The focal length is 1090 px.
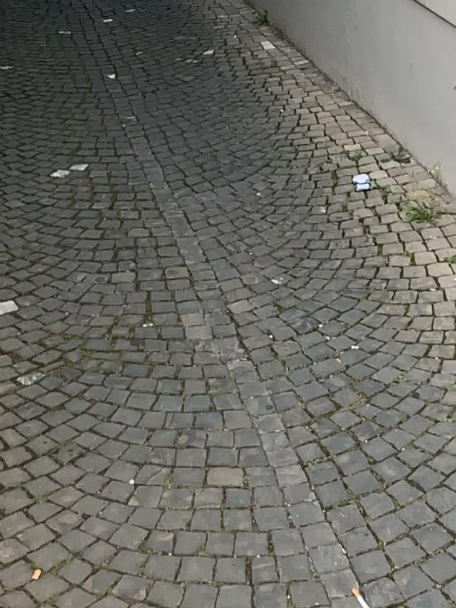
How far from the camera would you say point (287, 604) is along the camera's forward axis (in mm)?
2362

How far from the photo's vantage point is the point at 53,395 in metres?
3.12

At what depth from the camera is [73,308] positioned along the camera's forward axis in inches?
141

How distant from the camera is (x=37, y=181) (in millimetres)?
4574

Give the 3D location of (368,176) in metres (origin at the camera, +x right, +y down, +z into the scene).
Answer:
(0.57, -0.52, 4.36)

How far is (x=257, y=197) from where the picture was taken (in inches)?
171

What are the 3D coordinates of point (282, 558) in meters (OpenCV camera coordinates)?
(0.12, 0.58, 2.49)

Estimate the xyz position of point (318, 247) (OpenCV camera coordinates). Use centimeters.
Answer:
(32, -20, 389)

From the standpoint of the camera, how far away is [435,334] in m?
3.27

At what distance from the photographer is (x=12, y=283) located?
12.3 ft

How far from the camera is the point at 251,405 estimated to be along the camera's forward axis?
10.0ft

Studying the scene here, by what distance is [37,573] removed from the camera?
2.45 meters
